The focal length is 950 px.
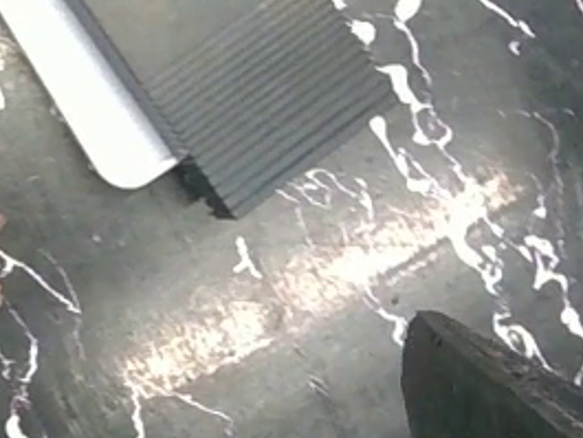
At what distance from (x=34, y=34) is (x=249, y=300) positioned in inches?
4.76

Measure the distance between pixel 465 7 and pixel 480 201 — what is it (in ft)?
0.23

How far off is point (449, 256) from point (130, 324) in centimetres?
12.0

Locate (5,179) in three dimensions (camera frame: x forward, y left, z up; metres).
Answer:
(0.320, 0.100, 0.014)

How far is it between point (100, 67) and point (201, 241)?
0.241 feet

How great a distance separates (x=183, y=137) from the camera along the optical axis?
0.944 feet

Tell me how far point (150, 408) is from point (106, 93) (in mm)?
114

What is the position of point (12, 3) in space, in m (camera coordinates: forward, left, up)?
(0.296, 0.090, 0.070)

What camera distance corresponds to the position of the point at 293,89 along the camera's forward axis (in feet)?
0.97

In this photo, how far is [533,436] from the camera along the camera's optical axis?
0.355 feet

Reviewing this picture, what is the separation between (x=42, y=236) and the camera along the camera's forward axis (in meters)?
0.32

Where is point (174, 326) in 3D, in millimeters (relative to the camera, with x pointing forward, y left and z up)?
(338, 42, -38)

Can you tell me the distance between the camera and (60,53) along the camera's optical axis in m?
0.30

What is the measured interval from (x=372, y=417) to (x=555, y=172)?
0.372ft

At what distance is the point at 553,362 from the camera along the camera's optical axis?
0.38m

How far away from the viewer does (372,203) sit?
0.36 meters

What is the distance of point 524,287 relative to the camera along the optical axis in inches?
14.68

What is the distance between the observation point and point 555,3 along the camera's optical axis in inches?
14.61
